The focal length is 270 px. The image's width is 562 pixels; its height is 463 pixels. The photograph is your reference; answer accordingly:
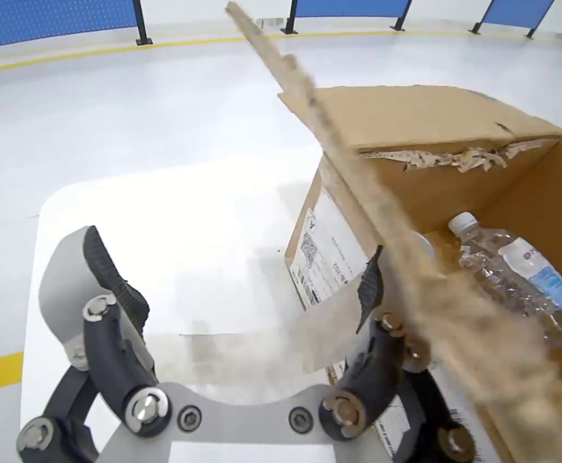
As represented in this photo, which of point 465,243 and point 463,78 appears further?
point 463,78

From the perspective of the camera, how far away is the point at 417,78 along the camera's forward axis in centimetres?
245.0

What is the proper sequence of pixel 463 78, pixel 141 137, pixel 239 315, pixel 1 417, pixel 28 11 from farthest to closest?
pixel 463 78 → pixel 28 11 → pixel 141 137 → pixel 1 417 → pixel 239 315

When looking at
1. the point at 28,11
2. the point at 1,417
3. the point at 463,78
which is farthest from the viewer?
the point at 463,78

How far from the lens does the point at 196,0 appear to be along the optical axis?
2158mm

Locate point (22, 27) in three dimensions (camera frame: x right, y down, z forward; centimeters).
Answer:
(-199.0, -161.2, 165.4)

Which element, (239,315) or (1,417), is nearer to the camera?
(239,315)

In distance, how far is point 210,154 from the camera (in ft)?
4.549

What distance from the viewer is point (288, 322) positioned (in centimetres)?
29.1

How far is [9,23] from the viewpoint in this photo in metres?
1.589

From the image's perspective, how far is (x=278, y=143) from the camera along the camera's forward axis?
1540 millimetres

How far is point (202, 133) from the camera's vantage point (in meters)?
1.481

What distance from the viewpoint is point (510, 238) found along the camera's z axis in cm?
33.9

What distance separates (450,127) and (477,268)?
184mm

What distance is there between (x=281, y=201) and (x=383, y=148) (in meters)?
0.187

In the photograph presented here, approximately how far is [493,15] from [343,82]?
3.272 meters

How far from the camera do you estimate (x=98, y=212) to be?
12.51 inches

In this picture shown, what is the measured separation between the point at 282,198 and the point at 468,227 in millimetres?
244

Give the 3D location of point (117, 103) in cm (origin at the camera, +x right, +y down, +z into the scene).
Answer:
(-103.0, -82.2, 153.3)

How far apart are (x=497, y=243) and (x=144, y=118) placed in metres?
1.719

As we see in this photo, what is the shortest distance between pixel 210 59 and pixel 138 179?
2.213m

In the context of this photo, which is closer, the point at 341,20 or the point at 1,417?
the point at 1,417

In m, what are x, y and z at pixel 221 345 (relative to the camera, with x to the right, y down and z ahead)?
(-0.061, 0.117, 0.262)
